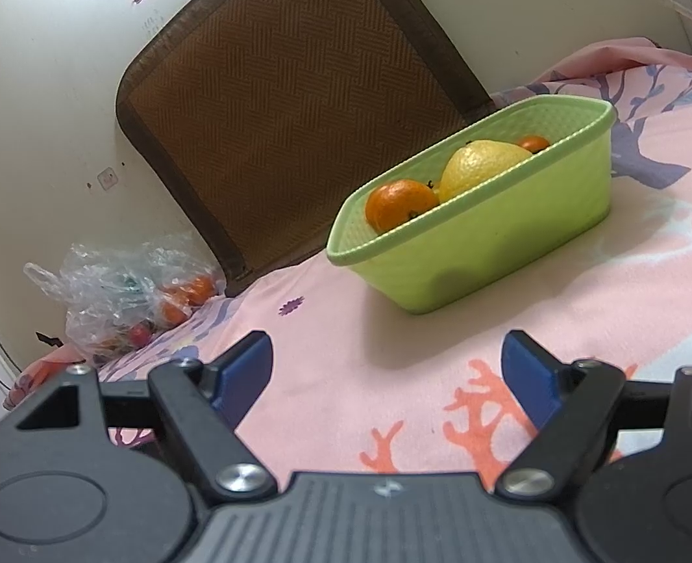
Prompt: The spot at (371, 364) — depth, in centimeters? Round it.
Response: 24

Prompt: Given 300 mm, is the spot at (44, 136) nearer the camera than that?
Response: no

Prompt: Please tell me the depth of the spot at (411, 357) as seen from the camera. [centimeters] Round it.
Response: 23

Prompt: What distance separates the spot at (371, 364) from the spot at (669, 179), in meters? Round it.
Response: 0.18

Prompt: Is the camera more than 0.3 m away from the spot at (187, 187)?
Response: yes

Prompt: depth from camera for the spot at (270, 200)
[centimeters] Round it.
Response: 56

